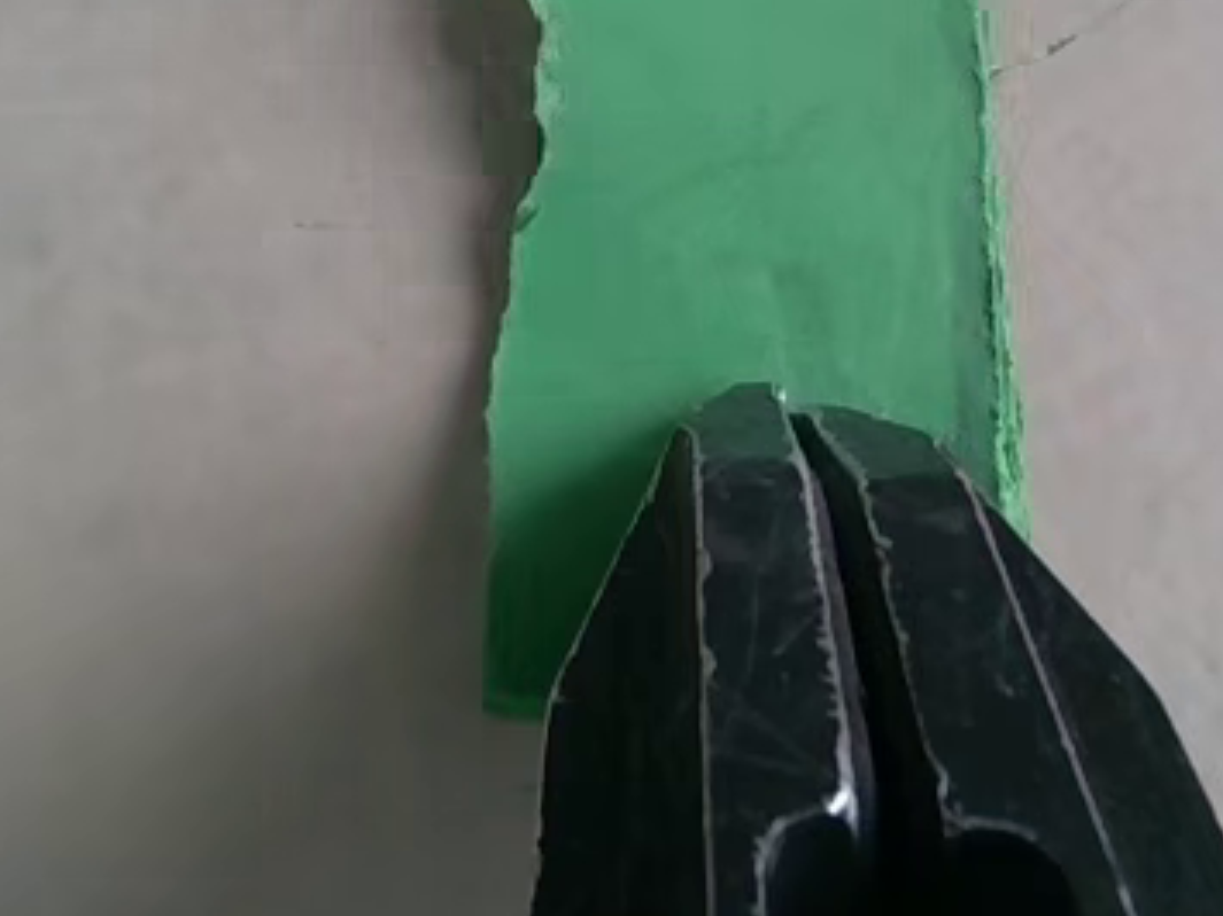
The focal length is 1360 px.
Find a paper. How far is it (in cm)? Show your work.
Location: (766, 201)
Edges: (540, 85), (988, 92)
Apparent span = √((988 − 540)² + (92 − 85)²) = 448 px
True span ≈ 3.9 cm
Distance from the camera = focal length × true span ÷ apparent span = 1360 × 3.9 ÷ 448 = 11.8 cm
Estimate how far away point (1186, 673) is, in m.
0.102
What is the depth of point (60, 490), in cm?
10.2
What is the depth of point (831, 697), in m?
0.063
